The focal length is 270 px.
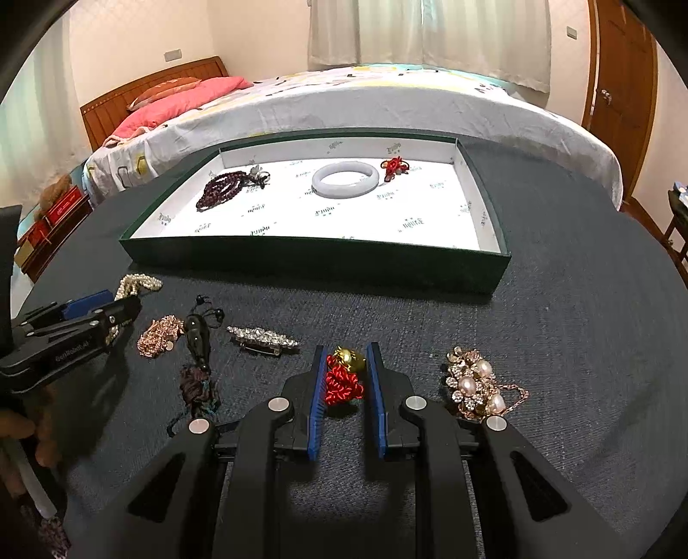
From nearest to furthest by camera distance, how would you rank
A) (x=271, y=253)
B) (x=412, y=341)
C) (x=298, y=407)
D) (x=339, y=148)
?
(x=298, y=407) → (x=412, y=341) → (x=271, y=253) → (x=339, y=148)

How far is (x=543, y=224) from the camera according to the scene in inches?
8.02

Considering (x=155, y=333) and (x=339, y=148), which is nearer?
(x=155, y=333)

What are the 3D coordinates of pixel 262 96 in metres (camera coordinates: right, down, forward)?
(-0.247, -0.557, 0.585)

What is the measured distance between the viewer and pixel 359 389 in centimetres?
11.4

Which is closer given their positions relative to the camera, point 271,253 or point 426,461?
point 426,461

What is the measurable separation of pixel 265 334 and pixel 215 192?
0.677 ft

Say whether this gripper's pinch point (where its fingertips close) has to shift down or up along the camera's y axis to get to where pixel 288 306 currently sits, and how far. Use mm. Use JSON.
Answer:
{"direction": "up", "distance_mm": 25}

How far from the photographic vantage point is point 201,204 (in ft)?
0.850

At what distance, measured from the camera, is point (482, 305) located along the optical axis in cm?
15.0

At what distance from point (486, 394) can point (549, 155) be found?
1.723 ft

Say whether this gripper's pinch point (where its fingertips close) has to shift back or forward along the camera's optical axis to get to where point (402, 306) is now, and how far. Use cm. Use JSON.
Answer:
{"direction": "forward", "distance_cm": 2.6}

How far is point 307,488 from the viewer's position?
0.093 meters

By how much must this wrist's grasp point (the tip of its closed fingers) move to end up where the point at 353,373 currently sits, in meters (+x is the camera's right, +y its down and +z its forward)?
(0.002, 0.002, -0.013)

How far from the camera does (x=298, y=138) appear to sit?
0.971ft

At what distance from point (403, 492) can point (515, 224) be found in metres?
0.230

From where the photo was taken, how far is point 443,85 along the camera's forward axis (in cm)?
45.4

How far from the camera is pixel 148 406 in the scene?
0.119 metres

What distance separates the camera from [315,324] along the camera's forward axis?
152mm

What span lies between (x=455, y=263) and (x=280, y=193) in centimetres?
19.5

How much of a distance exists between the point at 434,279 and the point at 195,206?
280mm

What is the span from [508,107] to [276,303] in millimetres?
525

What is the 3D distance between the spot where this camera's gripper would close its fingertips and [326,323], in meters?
0.031

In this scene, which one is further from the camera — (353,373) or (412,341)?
(412,341)

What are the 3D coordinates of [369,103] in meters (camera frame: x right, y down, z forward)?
(0.043, -0.362, 0.423)

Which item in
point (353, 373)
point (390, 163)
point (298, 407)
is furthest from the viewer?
point (390, 163)

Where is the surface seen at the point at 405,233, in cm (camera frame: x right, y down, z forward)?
(4.5, -4.2, 19.7)
